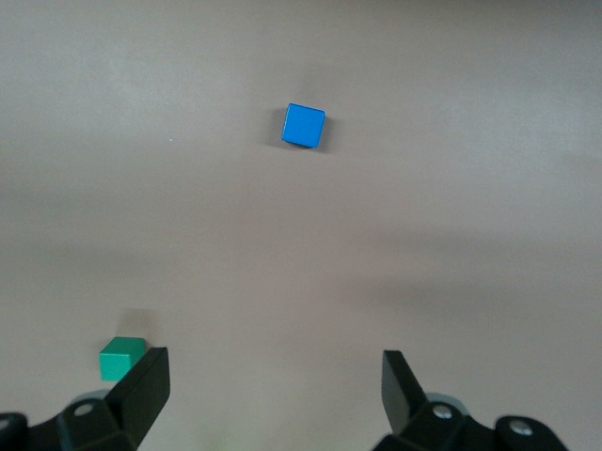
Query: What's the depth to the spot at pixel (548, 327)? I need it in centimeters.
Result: Its depth is about 60.2 centimeters.
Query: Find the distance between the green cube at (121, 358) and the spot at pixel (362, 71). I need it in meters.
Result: 0.558 meters or so.
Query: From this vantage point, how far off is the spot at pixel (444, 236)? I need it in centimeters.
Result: The depth is 56.6 centimeters.
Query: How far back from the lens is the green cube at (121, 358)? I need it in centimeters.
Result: Roughly 55.5 centimeters.
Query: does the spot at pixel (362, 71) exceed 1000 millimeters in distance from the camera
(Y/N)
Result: N
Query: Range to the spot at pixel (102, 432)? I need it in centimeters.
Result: The depth is 9.9 centimeters.
